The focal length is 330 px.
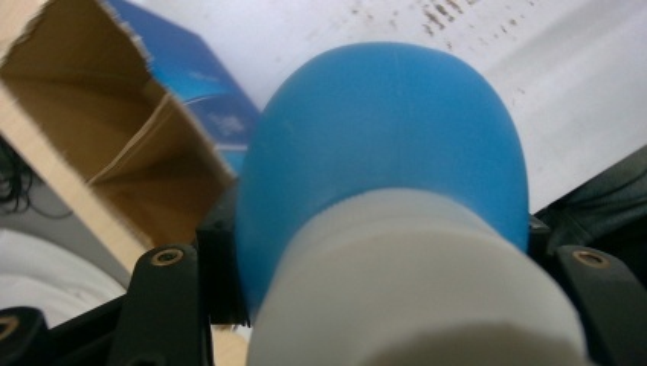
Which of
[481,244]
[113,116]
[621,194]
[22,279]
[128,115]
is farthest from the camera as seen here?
[22,279]

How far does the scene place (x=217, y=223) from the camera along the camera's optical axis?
97 millimetres

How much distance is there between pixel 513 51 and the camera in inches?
13.10

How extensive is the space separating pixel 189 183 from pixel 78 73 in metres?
0.14

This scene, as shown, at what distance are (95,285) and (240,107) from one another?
1.30 meters

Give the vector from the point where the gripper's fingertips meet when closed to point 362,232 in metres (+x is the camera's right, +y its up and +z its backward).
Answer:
(-0.002, -0.002, 0.050)

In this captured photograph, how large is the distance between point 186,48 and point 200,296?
11.66 inches

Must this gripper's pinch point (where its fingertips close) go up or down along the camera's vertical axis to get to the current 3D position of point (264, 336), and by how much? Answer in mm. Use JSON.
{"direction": "down", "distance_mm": 20}

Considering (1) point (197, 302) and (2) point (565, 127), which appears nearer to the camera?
(1) point (197, 302)

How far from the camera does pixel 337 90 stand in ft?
0.29

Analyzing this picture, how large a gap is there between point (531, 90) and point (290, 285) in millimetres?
373

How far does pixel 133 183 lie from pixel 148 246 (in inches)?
2.41

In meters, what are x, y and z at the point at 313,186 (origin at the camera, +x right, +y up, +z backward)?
(-0.003, -0.001, -0.082)

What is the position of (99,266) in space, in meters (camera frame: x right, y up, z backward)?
(-0.876, -0.324, -1.285)

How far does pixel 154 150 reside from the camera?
277 millimetres

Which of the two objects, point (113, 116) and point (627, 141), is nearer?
point (113, 116)

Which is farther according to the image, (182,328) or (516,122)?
(516,122)

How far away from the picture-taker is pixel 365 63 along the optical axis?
0.09m

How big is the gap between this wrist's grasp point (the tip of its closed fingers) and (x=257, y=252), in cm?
3.8

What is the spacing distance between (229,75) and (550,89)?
33.8cm

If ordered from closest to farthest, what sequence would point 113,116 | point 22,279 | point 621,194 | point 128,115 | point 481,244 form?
point 481,244
point 113,116
point 128,115
point 621,194
point 22,279

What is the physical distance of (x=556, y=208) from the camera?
529mm

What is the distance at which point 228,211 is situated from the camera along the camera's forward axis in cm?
10.4

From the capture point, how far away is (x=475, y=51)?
0.34m

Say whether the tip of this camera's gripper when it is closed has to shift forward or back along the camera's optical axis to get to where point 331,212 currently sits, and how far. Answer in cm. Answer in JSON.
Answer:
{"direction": "back", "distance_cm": 3.7}

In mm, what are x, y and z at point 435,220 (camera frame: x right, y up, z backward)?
(22, -7, -65)

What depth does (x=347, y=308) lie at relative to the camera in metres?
0.05
